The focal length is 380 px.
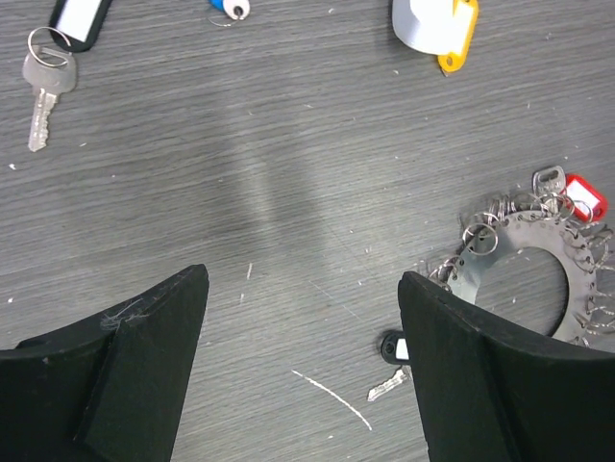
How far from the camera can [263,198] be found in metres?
0.228

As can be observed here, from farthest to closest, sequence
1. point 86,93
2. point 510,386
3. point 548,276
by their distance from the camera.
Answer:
point 548,276
point 86,93
point 510,386

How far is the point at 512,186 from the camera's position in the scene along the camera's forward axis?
0.877 feet

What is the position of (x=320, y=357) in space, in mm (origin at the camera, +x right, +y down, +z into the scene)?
(8, 84, 253)

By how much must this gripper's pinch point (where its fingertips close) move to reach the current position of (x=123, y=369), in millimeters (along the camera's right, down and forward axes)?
(-39, 13, -67)

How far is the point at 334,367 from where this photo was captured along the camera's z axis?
256 millimetres

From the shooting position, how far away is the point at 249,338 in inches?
9.42

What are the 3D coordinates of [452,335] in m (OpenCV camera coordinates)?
(0.037, 0.026, 0.096)

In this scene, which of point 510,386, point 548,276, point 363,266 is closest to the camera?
point 510,386

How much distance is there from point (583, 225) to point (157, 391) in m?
0.319

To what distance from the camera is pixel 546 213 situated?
0.276m

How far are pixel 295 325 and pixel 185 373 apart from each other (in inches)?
4.93

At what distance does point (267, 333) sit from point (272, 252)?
0.053 meters

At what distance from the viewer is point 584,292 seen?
297mm

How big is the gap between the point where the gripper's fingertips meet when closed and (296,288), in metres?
0.094

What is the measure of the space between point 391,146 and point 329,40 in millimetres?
74

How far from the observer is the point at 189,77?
0.209m

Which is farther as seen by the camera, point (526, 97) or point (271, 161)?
point (526, 97)

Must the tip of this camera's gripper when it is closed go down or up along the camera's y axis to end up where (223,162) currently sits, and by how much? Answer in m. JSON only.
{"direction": "up", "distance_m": 0.058}

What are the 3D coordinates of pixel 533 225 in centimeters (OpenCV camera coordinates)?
(16.7, -0.5, 27.6)

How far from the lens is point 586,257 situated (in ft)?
0.959

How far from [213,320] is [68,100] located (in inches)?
5.76

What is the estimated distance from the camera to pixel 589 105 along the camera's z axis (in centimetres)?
27.2

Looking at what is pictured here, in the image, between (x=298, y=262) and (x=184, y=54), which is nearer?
(x=184, y=54)

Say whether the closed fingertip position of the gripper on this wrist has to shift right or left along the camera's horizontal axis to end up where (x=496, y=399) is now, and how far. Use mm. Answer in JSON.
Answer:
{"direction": "right", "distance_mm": 39}

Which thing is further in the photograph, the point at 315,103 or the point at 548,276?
the point at 548,276

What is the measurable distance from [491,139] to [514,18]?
8.0cm
